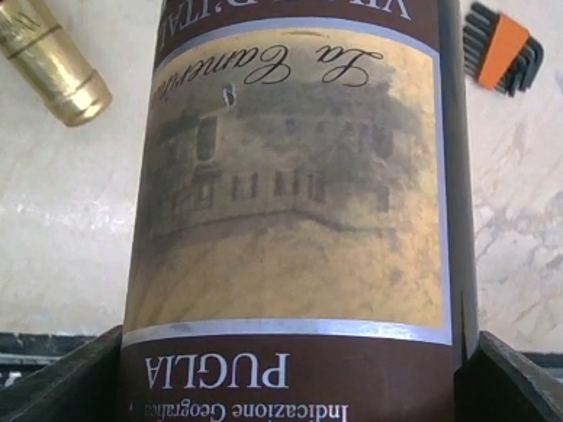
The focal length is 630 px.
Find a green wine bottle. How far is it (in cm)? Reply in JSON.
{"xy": [301, 325], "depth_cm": 9.8}
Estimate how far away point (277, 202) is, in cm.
10.4
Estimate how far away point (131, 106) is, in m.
0.351
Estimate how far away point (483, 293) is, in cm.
55.2
